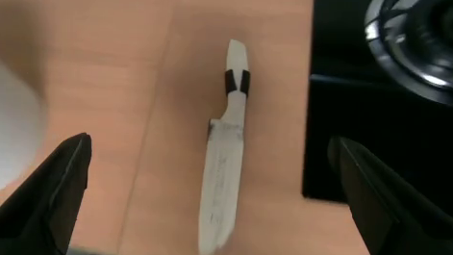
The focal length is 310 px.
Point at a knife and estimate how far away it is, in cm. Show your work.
Pixel: (221, 187)
Edges: (207, 147), (242, 151)
Span in the image = sqrt((242 - 207)^2 + (151 - 147)^2) = 35 px
True span: about 4.5 cm
Depth = focal length * true span / span in the image = 310 * 4.5 / 35 = 39.9 cm
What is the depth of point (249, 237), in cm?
36.1
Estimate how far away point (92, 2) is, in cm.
50.4
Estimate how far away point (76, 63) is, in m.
0.462
